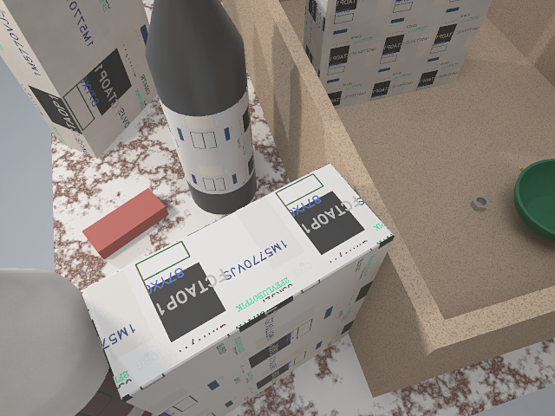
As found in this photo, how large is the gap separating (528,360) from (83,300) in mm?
372

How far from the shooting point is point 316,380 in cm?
36.1

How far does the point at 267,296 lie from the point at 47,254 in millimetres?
1449

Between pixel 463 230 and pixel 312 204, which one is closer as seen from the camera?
pixel 312 204

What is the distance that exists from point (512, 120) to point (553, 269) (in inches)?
8.11

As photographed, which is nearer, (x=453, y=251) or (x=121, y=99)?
(x=453, y=251)

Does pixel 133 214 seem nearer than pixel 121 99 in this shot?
Yes

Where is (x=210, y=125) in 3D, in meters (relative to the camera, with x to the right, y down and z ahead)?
(-0.055, -0.068, 0.337)

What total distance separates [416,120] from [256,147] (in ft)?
0.683

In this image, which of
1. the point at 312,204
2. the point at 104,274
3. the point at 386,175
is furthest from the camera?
the point at 386,175

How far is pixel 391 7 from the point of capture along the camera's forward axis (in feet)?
1.404

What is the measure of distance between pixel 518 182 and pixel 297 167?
22.5cm

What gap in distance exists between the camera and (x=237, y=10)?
53.9cm

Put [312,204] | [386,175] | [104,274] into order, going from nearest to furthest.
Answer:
[312,204]
[104,274]
[386,175]

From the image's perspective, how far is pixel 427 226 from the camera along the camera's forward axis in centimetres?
43.9

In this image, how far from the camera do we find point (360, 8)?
418mm

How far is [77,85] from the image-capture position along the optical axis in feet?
1.406

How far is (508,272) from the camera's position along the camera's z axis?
410 millimetres

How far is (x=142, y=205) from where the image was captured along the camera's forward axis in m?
0.441

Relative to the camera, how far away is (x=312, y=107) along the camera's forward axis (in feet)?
1.028

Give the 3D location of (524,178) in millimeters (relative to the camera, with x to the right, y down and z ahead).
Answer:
(259, -31, 431)

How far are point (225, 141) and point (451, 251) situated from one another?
256mm

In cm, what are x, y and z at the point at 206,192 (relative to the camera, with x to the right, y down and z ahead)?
(-7.2, -1.6, 42.0)
